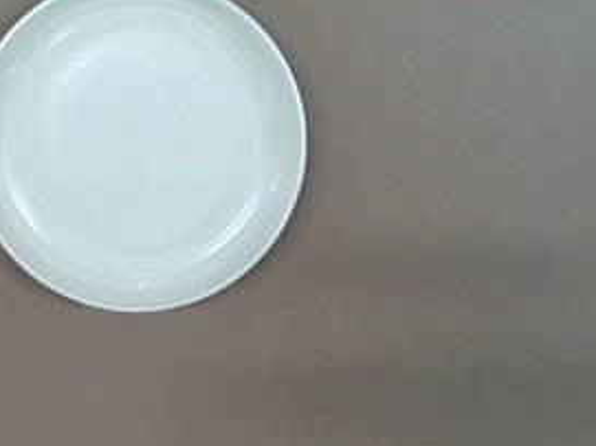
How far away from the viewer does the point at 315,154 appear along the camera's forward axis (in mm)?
539

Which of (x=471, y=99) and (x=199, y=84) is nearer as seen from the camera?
(x=199, y=84)

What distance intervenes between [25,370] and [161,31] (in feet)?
0.76

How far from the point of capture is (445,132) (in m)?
0.55

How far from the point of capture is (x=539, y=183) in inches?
22.45

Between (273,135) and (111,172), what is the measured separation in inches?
3.97

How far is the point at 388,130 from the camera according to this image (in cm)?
54.5

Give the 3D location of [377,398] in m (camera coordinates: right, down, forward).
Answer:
(0.051, 0.118, 0.582)

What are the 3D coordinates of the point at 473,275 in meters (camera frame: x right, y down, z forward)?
(0.110, 0.035, 0.576)

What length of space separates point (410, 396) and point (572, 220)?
15.3 cm

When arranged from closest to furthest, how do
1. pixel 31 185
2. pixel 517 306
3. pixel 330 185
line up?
1. pixel 31 185
2. pixel 330 185
3. pixel 517 306

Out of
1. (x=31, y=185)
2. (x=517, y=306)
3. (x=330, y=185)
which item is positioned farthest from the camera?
(x=517, y=306)

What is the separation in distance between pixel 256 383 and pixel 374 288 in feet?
0.33

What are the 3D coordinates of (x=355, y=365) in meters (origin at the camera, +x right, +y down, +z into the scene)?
(0.036, 0.095, 0.574)

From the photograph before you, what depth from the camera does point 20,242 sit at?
0.49 m

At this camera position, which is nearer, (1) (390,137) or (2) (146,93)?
(2) (146,93)

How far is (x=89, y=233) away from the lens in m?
0.52

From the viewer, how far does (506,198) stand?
56.9 cm

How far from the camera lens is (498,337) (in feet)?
1.93

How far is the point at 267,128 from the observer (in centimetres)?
51.9

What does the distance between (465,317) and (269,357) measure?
13.0cm

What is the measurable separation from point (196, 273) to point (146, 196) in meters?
0.06

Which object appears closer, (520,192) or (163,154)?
(163,154)
